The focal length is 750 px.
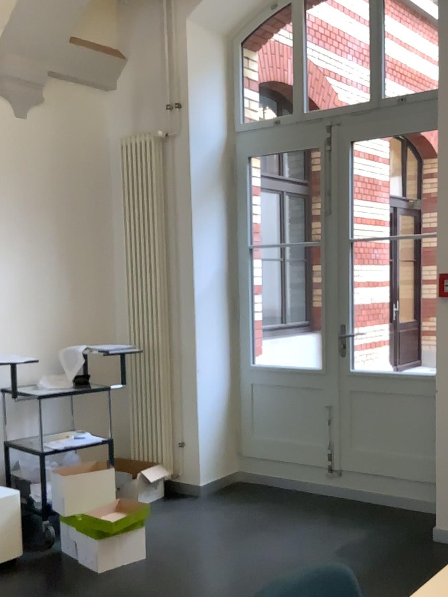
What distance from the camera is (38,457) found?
4.66m

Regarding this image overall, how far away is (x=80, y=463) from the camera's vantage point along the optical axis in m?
4.46

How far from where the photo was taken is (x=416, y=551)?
4.10 meters

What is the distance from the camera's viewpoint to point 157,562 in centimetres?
411

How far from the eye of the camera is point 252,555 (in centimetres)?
418

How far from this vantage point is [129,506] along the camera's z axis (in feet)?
14.1

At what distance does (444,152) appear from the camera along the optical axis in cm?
368

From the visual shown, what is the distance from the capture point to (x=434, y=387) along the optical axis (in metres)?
4.59

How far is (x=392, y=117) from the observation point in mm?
4583
